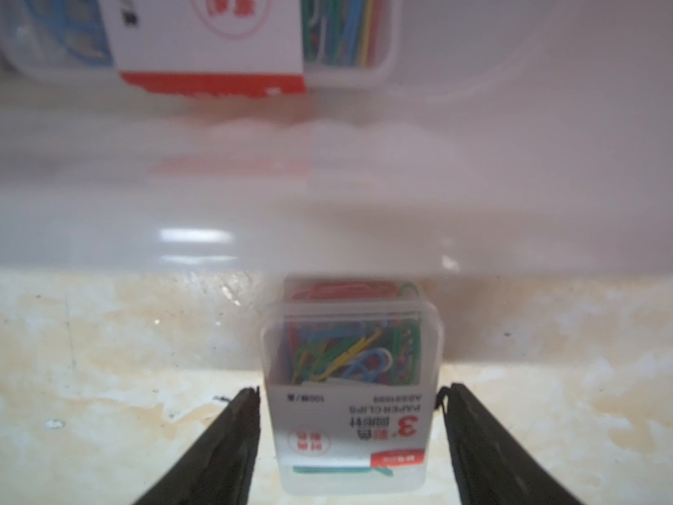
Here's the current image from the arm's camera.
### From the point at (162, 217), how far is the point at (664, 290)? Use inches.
approx 7.1in

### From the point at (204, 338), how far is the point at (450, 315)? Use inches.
approx 3.6in

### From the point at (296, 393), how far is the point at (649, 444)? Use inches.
approx 6.8in

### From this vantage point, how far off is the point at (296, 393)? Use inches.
Roughly 3.3in from the viewpoint.

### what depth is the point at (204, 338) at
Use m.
Somewhere near 0.108m.

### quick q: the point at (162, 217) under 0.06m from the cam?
no

